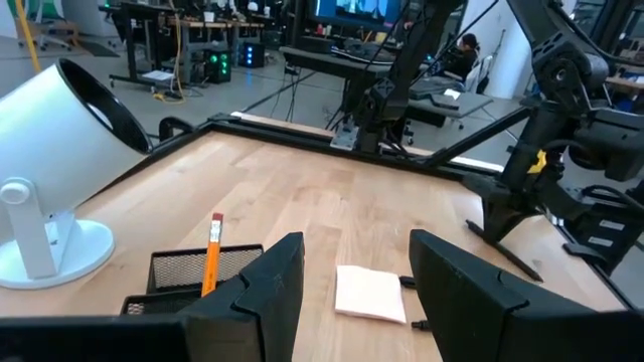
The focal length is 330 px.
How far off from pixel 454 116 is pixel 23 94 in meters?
1.057

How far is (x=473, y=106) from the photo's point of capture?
3.947 ft

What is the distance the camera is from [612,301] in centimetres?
41.9

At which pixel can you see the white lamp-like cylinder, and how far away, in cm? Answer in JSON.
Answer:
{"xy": [55, 161], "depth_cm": 26.3}

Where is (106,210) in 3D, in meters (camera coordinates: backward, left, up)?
(-0.434, 0.294, -0.035)

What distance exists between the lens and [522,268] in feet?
1.494

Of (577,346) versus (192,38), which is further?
(192,38)

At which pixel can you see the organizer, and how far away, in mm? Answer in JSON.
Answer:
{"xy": [181, 272], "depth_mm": 310}

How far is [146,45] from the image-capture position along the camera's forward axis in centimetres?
395.3

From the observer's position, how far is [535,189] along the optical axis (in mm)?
431

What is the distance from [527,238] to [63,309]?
623 mm

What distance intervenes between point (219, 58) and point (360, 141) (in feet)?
14.672

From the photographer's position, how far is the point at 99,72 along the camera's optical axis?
4.046 meters

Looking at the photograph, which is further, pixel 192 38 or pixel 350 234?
pixel 192 38

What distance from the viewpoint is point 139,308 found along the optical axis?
192 mm

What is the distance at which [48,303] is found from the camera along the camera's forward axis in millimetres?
297

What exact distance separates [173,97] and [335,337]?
417.2 cm

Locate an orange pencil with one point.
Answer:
(212, 253)

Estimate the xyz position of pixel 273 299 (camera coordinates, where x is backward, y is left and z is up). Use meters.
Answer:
(-0.067, 0.011, -0.024)

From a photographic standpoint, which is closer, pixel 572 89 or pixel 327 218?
pixel 572 89
